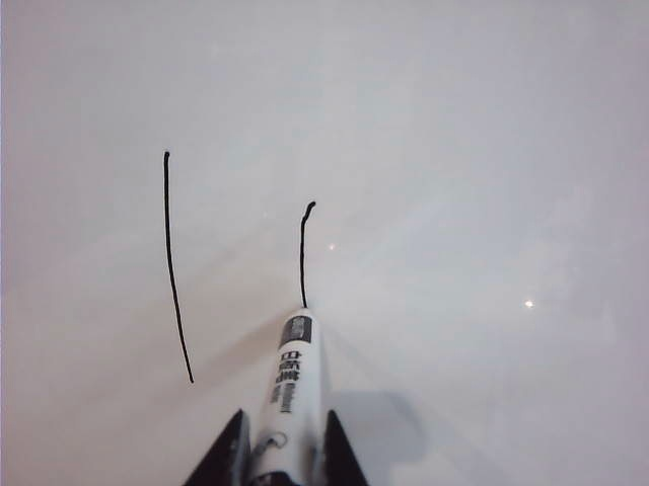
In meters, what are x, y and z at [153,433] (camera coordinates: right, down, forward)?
(-0.110, 0.120, 0.288)

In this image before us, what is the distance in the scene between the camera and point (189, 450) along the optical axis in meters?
0.282

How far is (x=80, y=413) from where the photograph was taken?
1.017 feet

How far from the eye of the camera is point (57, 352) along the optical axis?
0.300 metres

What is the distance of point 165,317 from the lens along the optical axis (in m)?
0.273

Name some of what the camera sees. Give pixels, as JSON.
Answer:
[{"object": "white pen", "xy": [299, 375]}]

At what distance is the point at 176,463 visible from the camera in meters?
0.290

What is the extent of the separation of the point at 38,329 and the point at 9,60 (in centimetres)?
17.3

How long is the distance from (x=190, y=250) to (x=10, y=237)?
0.440 feet

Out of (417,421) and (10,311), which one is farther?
(10,311)

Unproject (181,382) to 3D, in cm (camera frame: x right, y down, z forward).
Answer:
(-8.9, 8.4, 27.4)

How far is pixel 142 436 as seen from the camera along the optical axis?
294 millimetres

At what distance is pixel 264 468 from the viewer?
0.082 metres

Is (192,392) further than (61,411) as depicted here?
No

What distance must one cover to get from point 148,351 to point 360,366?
0.423 ft

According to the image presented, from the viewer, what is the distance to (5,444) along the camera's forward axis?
0.351 meters

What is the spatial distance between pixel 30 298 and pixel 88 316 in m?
0.047
